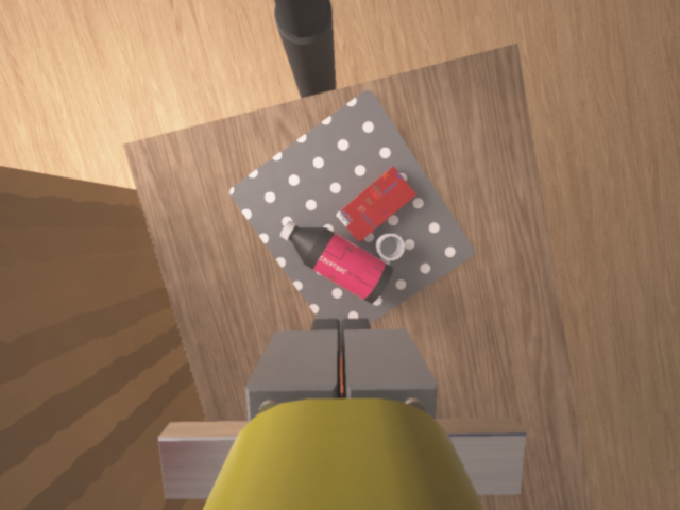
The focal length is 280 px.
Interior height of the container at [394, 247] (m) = 0.033
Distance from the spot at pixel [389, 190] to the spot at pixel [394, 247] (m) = 0.095
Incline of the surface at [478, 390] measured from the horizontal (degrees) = 0
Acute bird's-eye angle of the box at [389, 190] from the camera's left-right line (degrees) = 40
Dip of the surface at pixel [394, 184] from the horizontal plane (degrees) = 0
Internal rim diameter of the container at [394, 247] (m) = 0.035
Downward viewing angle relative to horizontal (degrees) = 84
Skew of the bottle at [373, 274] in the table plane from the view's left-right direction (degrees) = 31
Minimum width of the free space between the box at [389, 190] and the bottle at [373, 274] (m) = 0.008
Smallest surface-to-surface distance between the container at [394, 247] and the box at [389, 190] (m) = 0.016
